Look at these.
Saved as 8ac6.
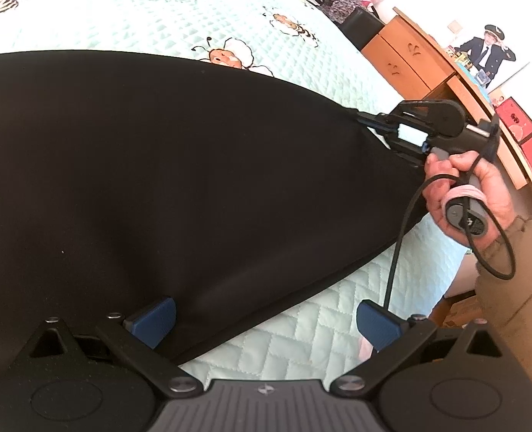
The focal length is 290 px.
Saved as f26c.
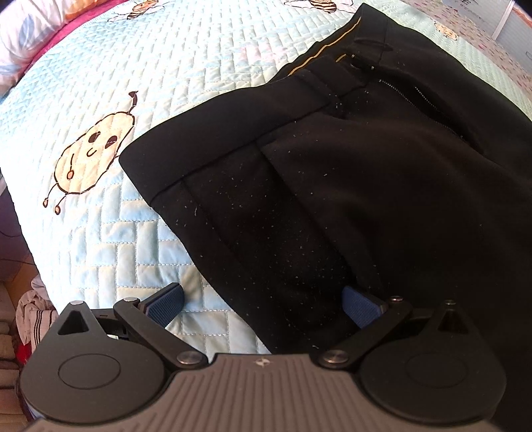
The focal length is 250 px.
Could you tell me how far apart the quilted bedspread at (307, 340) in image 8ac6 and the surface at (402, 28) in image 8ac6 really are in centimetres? ~139.4 centimeters
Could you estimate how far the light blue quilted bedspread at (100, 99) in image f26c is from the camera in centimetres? ~19.6 centimeters
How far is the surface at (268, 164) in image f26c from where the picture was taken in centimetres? ~14.1 centimeters
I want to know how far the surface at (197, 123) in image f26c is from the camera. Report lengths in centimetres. ~14.4 centimeters
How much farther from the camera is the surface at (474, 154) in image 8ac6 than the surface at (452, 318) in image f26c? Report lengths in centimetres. 17.0 centimeters
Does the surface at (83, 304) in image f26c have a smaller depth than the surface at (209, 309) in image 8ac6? yes
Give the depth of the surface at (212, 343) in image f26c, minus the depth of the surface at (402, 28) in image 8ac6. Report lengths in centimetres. -85.4 centimeters
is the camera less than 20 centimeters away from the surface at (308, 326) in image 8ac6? yes
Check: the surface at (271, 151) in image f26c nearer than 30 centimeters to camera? yes
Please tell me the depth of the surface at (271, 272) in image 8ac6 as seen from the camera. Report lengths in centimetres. ~17.4 centimeters
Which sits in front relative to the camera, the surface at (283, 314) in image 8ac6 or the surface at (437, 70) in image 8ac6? the surface at (283, 314) in image 8ac6
